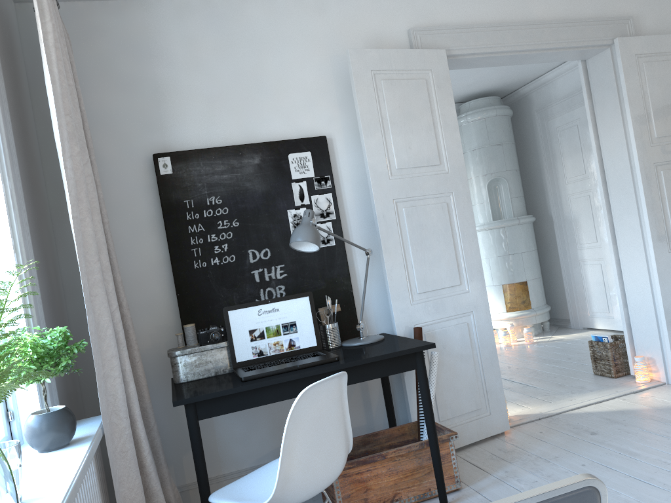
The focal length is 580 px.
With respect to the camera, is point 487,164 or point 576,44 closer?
point 576,44

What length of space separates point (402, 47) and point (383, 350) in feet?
6.26

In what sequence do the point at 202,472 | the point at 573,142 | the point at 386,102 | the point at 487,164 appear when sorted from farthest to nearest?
the point at 487,164 > the point at 573,142 > the point at 386,102 > the point at 202,472

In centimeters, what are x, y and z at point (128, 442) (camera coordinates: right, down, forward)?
(-80, 69, 223)

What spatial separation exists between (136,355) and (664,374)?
134 inches

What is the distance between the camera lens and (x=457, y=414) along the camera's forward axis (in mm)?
3348

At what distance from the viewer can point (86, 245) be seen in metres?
2.21

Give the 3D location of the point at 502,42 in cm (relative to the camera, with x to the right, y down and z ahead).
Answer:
(105, -138, 366)

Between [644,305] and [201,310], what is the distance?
3.00m

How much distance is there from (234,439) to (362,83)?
2.07 m

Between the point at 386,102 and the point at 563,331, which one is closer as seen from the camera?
the point at 386,102

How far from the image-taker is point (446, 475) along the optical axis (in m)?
2.80

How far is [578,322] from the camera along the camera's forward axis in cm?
645

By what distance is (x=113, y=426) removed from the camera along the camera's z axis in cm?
220

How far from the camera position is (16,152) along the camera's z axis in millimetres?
2387

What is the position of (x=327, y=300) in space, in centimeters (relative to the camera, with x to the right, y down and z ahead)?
(-4, 20, 306)

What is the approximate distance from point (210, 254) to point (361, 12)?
1692 millimetres

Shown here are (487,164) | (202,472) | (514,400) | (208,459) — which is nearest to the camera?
(202,472)

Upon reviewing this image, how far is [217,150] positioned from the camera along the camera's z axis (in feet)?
10.2

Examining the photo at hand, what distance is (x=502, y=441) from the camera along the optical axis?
3381 mm

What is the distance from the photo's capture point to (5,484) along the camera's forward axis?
1.21 metres

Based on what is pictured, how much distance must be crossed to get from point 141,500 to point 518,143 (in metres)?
6.12

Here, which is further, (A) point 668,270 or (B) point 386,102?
(A) point 668,270
